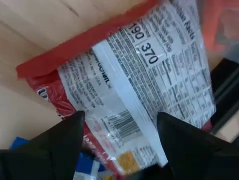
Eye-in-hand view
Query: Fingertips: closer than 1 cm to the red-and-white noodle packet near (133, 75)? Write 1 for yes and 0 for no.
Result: 0
